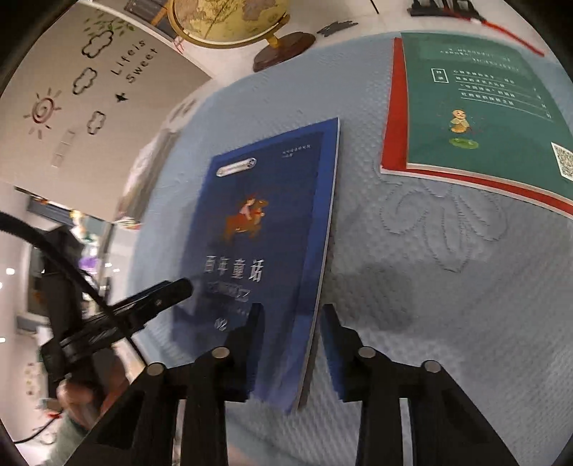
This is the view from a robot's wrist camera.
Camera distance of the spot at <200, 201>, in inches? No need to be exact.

9in

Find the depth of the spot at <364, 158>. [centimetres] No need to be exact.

14cm

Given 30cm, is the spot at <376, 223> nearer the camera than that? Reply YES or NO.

YES

